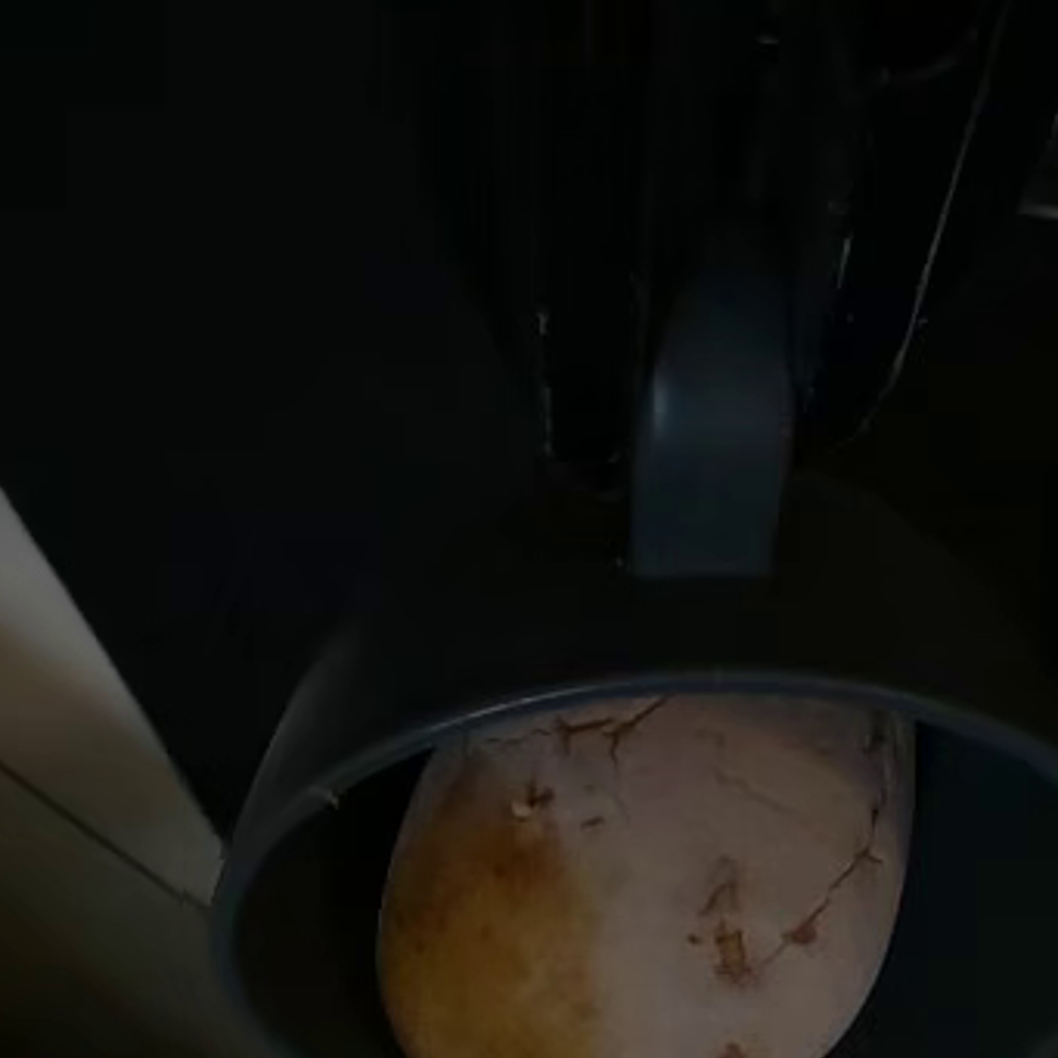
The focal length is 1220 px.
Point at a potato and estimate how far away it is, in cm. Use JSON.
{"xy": [637, 907], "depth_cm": 10.9}
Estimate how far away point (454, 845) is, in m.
0.117
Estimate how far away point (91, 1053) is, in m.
0.832
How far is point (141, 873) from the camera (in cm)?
78.6
